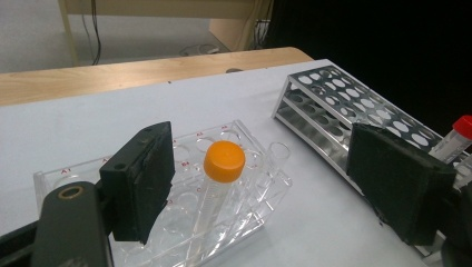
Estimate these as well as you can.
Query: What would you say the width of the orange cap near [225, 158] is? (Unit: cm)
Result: Around 1.9cm across.
